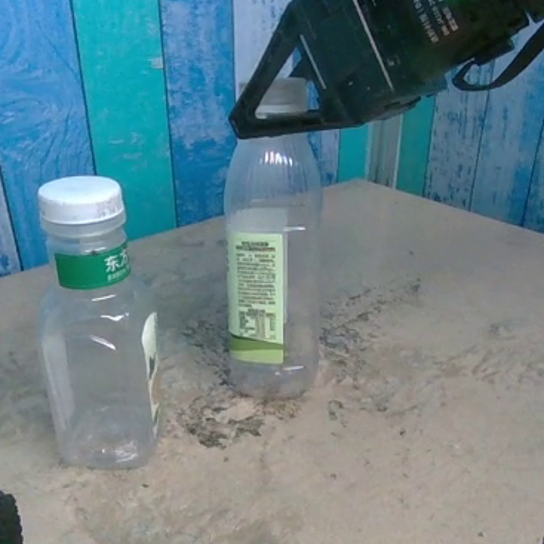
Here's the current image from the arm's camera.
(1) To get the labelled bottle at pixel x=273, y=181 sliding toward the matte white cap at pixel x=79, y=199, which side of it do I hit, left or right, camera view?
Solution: right
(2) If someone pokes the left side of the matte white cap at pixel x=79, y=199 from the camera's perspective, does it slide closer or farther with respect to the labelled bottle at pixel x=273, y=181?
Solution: closer
